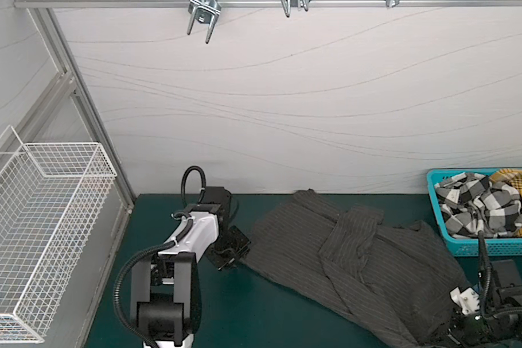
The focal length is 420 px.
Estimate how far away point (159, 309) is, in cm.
62.2
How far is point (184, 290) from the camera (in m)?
0.625
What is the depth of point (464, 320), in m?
0.782
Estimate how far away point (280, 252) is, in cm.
110.1
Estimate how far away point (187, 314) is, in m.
0.625
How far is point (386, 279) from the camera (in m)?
1.052
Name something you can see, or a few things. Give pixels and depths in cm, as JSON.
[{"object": "black white checked shirt", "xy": [473, 205], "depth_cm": 111.7}]
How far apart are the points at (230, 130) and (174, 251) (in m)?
0.546
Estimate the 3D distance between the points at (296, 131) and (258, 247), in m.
0.325
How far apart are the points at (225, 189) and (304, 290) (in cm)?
30.6
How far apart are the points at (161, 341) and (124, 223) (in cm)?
72.7
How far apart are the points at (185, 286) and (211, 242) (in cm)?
19.1
